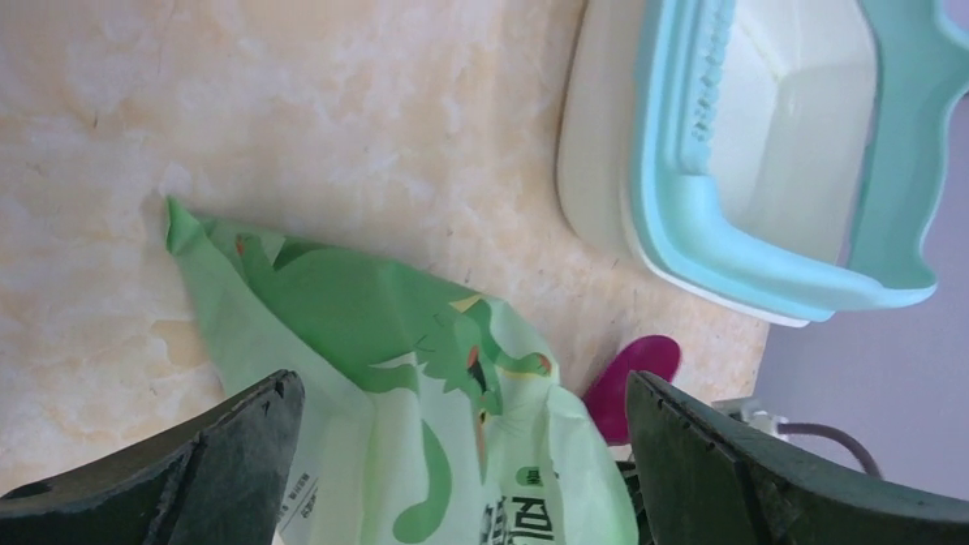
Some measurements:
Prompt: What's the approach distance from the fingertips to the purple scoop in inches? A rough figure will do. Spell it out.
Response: nine inches

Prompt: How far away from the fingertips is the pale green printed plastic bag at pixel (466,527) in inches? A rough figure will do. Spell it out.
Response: four inches

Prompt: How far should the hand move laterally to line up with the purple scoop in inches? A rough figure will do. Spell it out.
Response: right seven inches

